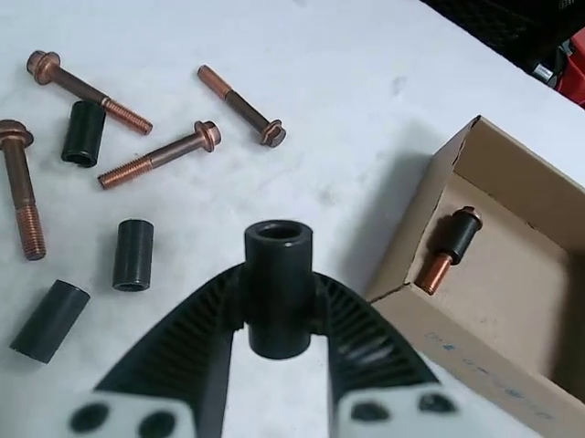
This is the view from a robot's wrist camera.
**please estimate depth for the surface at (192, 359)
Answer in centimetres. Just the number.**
9

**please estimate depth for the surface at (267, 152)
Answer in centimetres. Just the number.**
27

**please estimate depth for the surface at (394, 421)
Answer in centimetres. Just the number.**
7

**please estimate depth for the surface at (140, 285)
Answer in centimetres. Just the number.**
20

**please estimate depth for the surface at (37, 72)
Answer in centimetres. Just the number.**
23

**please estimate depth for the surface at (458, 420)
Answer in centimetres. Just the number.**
7

